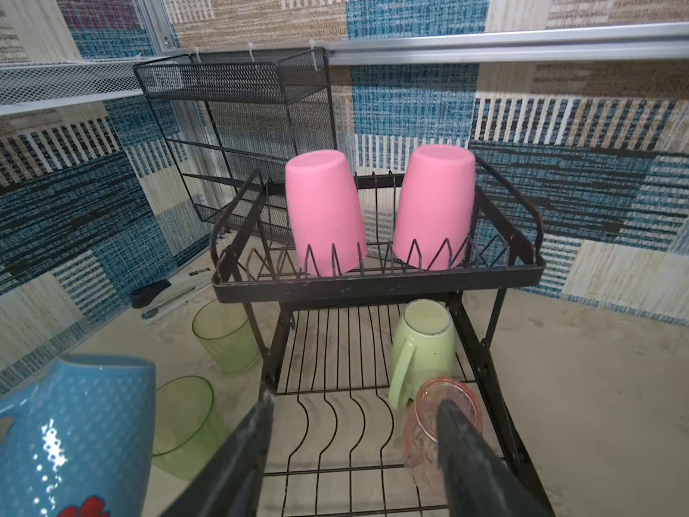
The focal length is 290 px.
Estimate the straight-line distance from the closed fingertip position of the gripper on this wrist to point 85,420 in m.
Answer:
0.170

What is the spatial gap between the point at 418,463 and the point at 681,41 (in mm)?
487

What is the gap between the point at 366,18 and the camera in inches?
17.96

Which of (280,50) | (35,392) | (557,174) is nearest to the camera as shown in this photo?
(35,392)

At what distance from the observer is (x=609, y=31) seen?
300mm

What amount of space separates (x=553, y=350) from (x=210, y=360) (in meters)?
0.554

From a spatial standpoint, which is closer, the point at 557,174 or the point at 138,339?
the point at 557,174

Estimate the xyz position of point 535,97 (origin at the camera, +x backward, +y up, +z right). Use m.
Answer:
(-0.419, 0.224, 0.286)

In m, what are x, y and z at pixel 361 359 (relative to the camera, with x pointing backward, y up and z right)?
(-0.453, -0.146, 0.028)

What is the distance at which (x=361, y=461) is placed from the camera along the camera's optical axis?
0.343 meters

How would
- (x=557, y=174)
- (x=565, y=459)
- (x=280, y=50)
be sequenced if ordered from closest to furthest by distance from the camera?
(x=565, y=459)
(x=557, y=174)
(x=280, y=50)

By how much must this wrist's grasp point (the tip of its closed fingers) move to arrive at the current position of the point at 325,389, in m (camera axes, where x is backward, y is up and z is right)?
(-0.321, -0.124, -0.030)

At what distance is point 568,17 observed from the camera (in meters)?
0.359

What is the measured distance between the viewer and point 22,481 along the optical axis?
0.155 m

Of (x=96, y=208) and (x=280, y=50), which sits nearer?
(x=280, y=50)

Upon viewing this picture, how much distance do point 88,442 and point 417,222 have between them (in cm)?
27.6

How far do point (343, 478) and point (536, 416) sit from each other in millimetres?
260

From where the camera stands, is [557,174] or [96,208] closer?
[557,174]

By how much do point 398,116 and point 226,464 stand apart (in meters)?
0.548

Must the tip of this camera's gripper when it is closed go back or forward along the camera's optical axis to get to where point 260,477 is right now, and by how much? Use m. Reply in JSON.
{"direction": "back", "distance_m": 0.020}

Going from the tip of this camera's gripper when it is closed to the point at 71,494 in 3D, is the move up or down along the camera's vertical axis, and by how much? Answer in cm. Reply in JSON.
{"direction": "down", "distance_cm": 6.6}

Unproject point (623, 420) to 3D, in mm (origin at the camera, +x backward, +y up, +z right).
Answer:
(-361, -195, 360)

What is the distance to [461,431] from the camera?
77 millimetres

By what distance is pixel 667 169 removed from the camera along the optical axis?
395 millimetres

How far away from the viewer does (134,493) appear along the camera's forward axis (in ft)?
0.594

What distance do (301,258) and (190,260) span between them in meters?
0.618

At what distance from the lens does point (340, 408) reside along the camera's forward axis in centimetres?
39.4
